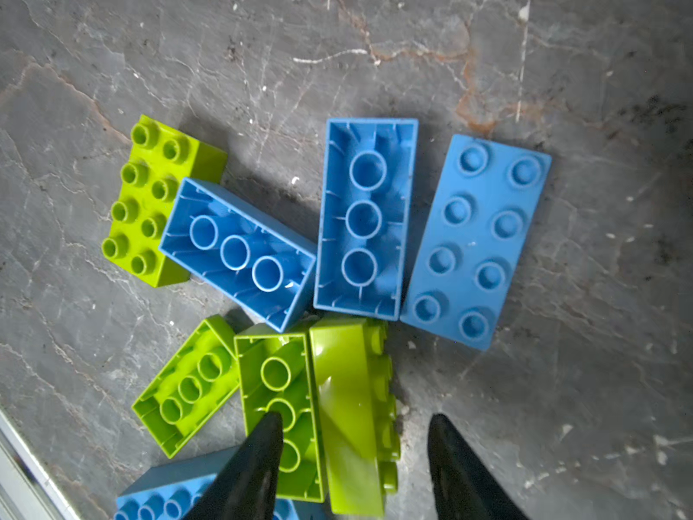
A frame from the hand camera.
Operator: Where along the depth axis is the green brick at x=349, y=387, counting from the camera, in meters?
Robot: 0.099 m
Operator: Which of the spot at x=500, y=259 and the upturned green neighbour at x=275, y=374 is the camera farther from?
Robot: the upturned green neighbour at x=275, y=374
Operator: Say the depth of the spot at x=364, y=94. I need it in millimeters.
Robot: 121 mm
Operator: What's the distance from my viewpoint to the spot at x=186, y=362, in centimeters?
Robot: 14.7 cm
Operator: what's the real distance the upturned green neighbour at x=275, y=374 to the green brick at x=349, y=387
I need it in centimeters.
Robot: 3.8 cm
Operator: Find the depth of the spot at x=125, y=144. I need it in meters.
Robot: 0.155 m
